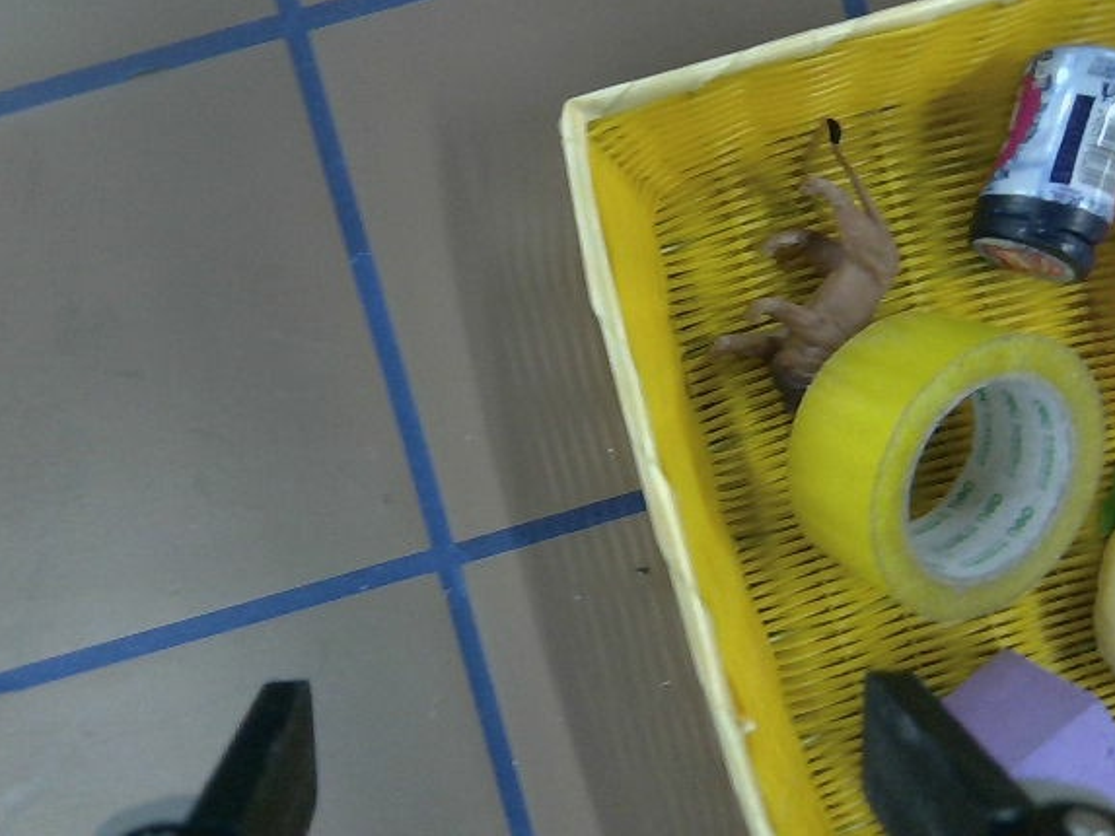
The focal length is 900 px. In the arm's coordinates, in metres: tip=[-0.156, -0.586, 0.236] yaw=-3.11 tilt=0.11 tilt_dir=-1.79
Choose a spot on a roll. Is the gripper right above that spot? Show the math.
Roll: at (964, 558)
Spot straight below the gripper: (532, 507)
Offset right in the picture ≈ 0.168 m
Offset up in the picture ≈ -0.017 m
Picture right, in the arm's axes = (cos(yaw), sin(yaw)) = (cos(-3.11), sin(-3.11)) = (-1.000, -0.032)
Picture up, in the arm's axes = (-sin(yaw), cos(yaw)) = (0.032, -1.000)
Move = offset right * picture right + offset up * picture up = 0.168 * (-1.000, -0.032) + (-0.017) * (0.032, -1.000) = (-0.169, 0.012) m
New position = tip + move = (-0.156, -0.586) + (-0.169, 0.012) = (-0.325, -0.574) m
Length of the move = sqrt((-0.169)^2 + 0.012^2) = 0.169 m
Lined up (within 0.02 m)? 0.169 >= 0.02, so no
